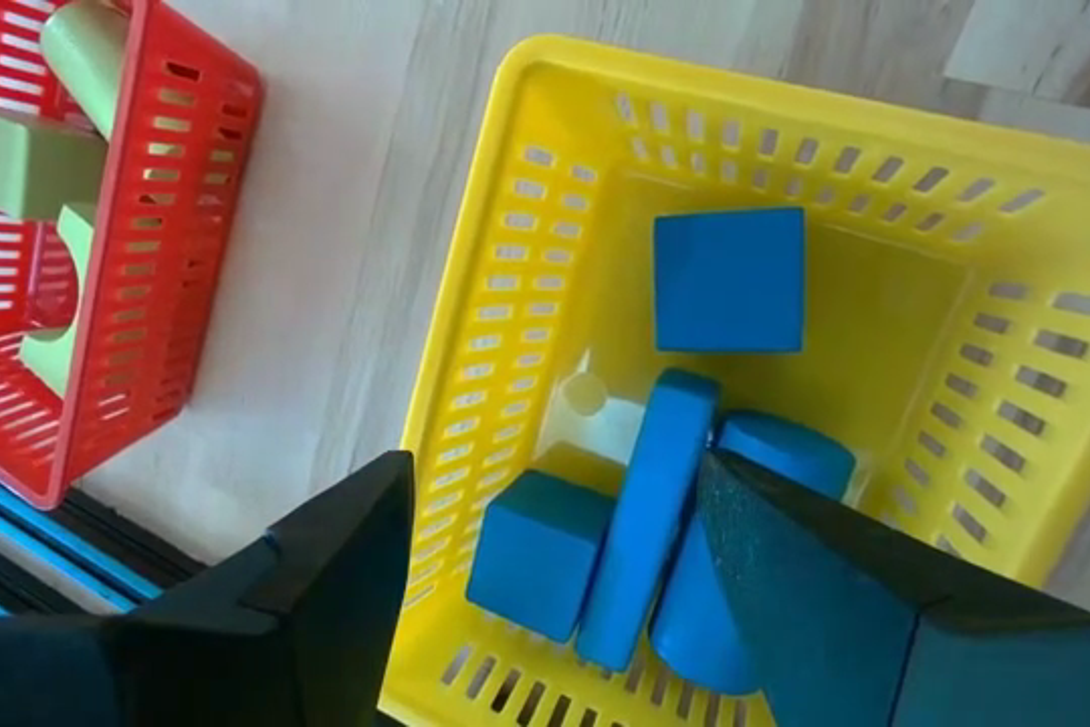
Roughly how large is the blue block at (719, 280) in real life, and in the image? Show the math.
Physical size ≈ 3.0 cm
Edge pixels: (655, 280), (804, 280)
Size in the image = 804 − 655 = 149 px
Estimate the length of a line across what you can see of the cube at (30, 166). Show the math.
Physical size ≈ 3.3 cm
Edge pixels: (21, 219), (40, 117)
Size in the image = √((40 − 21)² + (219 − 117)²) = 104 px
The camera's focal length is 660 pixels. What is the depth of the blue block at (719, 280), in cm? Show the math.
Depth = focal length × physical size ÷ size in the image = 660 × 3.0 ÷ 149 = 13.3 cm
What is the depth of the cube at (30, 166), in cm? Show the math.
Depth = focal length × physical size ÷ size in the image = 660 × 3.3 ÷ 104 = 20.9 cm
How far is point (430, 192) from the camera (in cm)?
19.3
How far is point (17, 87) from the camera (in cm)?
22.8
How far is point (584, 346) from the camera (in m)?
0.18
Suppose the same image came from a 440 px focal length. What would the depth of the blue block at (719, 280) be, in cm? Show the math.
Depth = focal length × physical size ÷ size in the image = 440 × 3.0 ÷ 149 = 8.9 cm
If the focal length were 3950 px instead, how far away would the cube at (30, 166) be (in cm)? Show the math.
Depth = focal length × physical size ÷ size in the image = 3950 × 3.3 ÷ 104 = 125.3 cm
